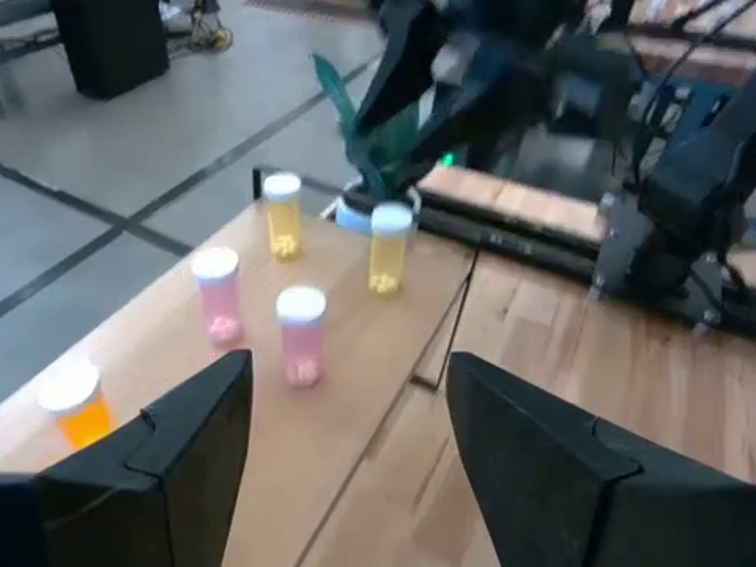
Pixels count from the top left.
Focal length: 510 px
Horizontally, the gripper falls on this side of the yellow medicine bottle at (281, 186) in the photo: right
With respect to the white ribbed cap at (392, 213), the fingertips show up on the left side of the frame.
